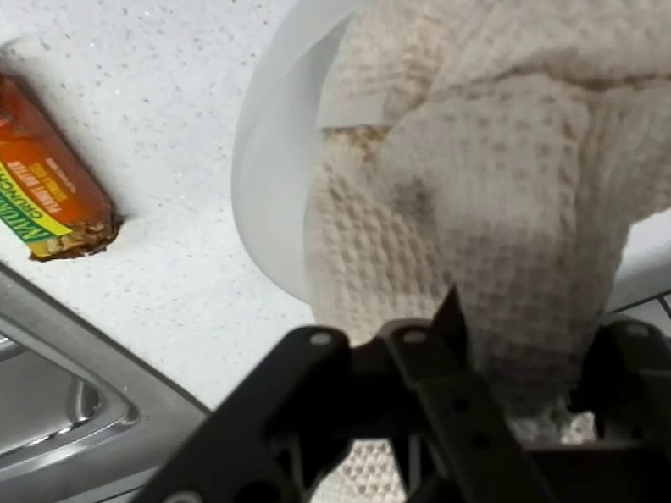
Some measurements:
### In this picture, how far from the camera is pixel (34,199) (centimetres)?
Estimated at 28.5 centimetres.

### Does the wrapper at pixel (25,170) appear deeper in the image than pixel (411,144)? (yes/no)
yes

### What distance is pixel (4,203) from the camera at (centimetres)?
It's roughly 28.4 centimetres from the lens.

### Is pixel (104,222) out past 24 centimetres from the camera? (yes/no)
yes

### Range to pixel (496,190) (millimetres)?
Roughly 119 millimetres from the viewpoint.

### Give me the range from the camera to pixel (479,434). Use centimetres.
Maybe 9.0 centimetres.

